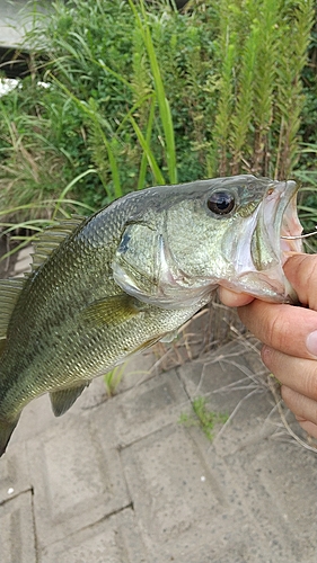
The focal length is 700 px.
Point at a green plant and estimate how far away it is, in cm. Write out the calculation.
Pixel: (203, 417)
Edge pixels: (182, 413), (223, 423)
Apparent size = √((223 − 182)² + (423 − 413)²) = 42 px
True size ≈ 8.0 cm
Depth = focal length × true size / apparent size = 700 × 8.0 / 42 = 133.3 cm
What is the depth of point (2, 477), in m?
1.306
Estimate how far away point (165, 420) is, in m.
1.336
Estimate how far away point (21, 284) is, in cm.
86.3
